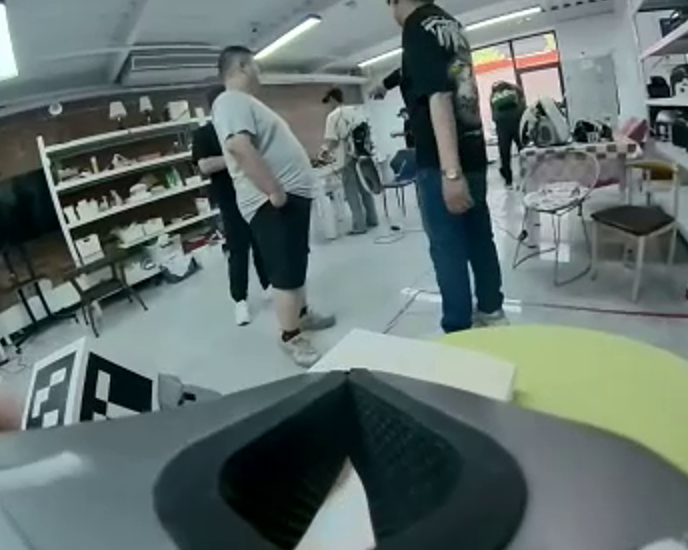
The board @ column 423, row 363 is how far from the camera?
0.4 metres
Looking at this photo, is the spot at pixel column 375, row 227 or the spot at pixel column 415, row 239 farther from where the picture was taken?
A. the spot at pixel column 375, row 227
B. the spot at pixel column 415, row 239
A
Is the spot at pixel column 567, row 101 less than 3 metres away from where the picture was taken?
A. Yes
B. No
B
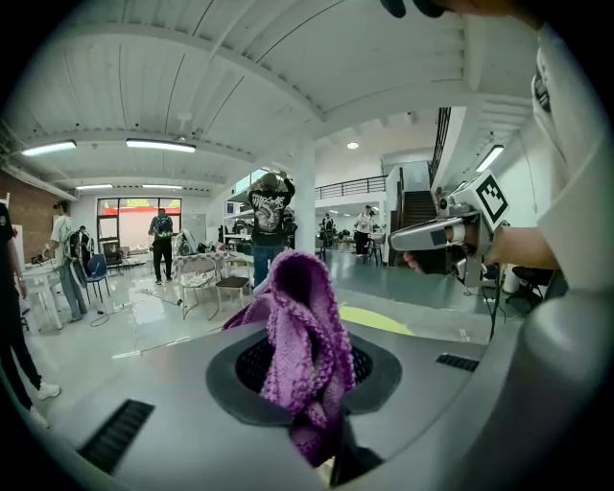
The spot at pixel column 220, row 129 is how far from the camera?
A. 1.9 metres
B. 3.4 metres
A
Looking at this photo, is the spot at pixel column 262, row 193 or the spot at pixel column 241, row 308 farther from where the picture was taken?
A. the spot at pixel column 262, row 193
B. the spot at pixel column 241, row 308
B
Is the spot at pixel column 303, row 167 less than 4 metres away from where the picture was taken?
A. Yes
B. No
A
